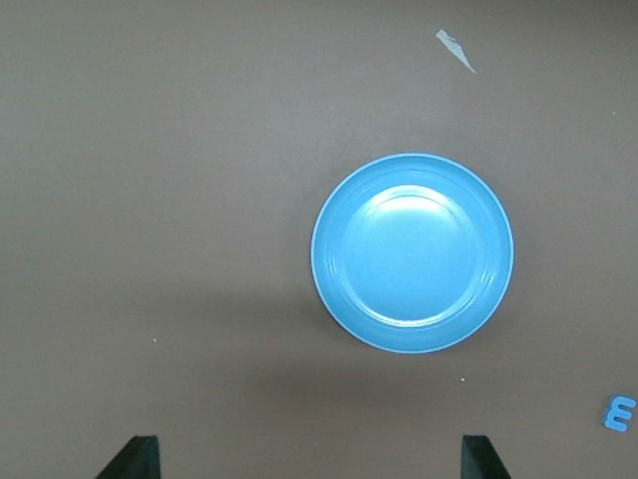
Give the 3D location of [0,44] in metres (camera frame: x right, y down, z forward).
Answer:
(-0.321, -0.197, 0.536)

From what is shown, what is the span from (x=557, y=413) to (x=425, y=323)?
175mm

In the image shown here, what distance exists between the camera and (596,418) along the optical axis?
522mm

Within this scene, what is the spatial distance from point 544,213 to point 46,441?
1.905 ft

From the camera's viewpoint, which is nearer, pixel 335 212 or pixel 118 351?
pixel 335 212

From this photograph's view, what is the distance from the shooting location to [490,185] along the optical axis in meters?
0.516

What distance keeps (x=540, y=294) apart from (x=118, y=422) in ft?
1.533

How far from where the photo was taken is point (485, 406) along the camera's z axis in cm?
52.9

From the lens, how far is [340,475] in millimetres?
542

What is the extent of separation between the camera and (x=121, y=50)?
529 mm

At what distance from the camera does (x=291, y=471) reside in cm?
54.5

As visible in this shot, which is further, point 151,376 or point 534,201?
point 151,376

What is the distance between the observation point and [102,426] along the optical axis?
554mm

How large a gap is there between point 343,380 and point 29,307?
34.0 centimetres

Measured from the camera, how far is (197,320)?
21.30 inches

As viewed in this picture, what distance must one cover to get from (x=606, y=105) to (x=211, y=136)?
0.401 meters

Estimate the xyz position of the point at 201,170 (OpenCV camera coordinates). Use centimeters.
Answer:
(-11.9, -7.0, 53.1)

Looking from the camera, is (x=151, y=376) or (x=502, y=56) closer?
(x=502, y=56)

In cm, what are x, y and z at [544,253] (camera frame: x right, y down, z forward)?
(23.3, 1.4, 51.6)

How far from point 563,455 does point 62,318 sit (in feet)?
1.809

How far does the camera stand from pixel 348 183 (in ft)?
1.645
